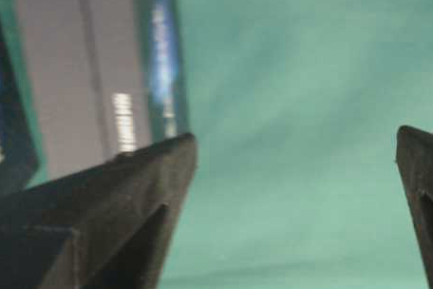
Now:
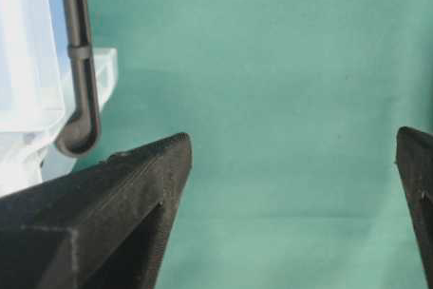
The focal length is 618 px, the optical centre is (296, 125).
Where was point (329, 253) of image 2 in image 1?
[424, 35]
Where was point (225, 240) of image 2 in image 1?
[302, 19]
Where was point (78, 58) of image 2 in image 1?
out of view
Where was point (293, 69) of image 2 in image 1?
out of view
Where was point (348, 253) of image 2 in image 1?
out of view
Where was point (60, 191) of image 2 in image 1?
on the gripper
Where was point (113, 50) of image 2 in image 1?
out of view
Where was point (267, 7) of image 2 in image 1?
out of view
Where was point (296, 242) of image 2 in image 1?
[386, 22]
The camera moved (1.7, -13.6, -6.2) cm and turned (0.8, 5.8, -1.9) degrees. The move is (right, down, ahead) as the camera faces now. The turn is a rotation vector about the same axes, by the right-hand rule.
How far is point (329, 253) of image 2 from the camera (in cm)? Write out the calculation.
Same point in image 1: (424, 35)
Lens distortion: small
With the camera's turn undone = (424, 35) rotated by (-0.8, -5.8, 1.9) degrees = (362, 48)
Shift in y = 48 - 253 = -205 px
Pixels from centre = 48 - 125 = -77 px
Depth = (focal length · move down - pixels from centre · move ahead) / shift = (618 · (-13.6) - (-77) · (-6.2)) / (-205) = (-8404.8 - 477.4) / (-205) = -8882.2 / (-205) = 43.3 cm
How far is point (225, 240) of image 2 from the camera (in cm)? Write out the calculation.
Same point in image 1: (302, 19)
Lens distortion: small
With the camera's turn undone = (302, 19) rotated by (-0.8, -5.8, 1.9) degrees = (243, 27)
Shift in y = 27 - 240 = -213 px
Pixels from centre = 27 - 125 = -98 px
Depth = (focal length · move down - pixels from centre · move ahead) / shift = (618 · (-13.6) - (-98) · (-6.2)) / (-213) = (-8404.8 - 607.6) / (-213) = -9012.4 / (-213) = 42.3 cm
